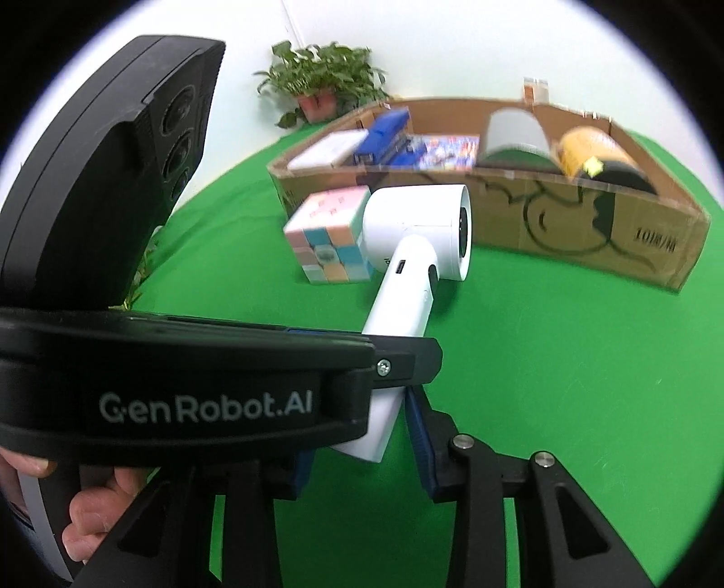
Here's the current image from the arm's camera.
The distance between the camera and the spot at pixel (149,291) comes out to 34.2 cm.
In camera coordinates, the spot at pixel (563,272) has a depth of 17.5 cm.
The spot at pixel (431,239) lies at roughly 14.3 cm from the camera.
